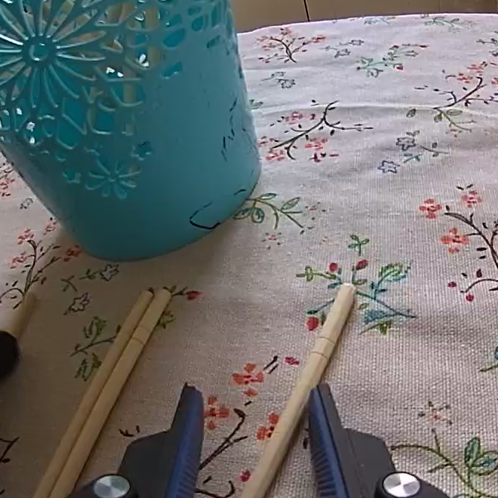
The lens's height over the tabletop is 12.4 cm.
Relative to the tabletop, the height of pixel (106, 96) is 7.4 cm.
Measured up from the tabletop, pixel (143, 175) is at 3.9 cm.
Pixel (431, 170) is 0.0 cm above the tabletop.
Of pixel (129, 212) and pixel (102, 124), pixel (102, 124) is higher.
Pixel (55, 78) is 8.8 cm above the tabletop.
